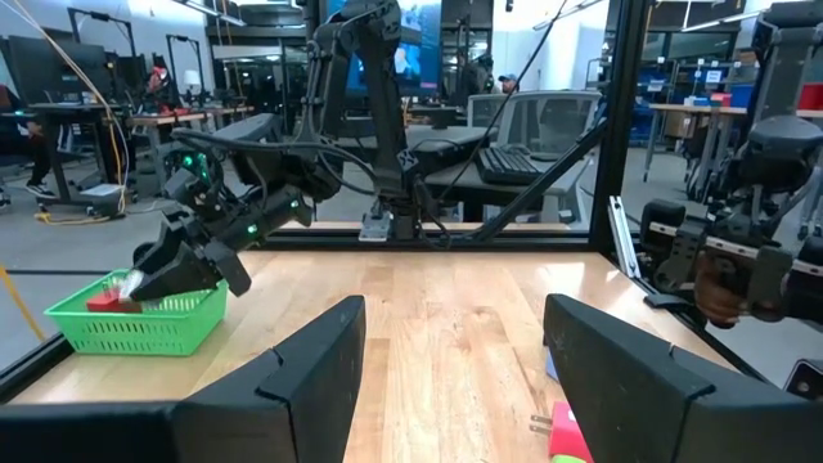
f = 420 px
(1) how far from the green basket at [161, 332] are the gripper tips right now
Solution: About 43.7 cm.
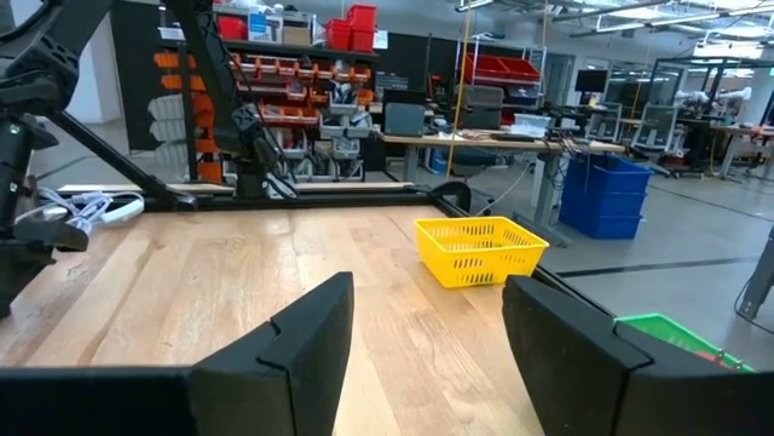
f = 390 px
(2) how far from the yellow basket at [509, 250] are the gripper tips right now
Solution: About 39.9 cm.
